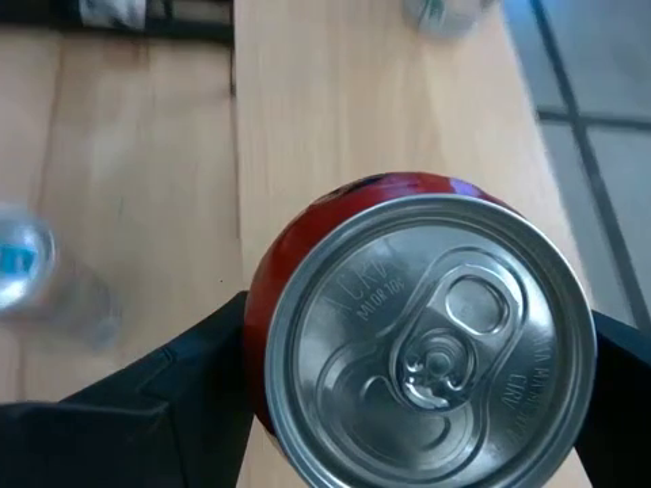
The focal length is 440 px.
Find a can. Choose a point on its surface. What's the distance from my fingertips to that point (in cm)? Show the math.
Where the fingertips would meet: pixel (415, 314), depth ≈ 10.9 cm
Can: pixel (16, 283), depth ≈ 19.4 cm
Ahead = object depth - fingertip depth = 19.4 - 10.9 = 8.5 cm
Right of the fingertips ≈ -16.9 cm
Down from the fingertips ≈ 0.2 cm
Straight-line distance = sqrt(ahead^2 + right^2 + down^2) = sqrt(8.5^2 + (-16.9)^2 + 0.2^2) = 18.9 cm
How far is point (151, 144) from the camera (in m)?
0.37
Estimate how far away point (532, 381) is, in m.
0.08
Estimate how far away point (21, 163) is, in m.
0.34
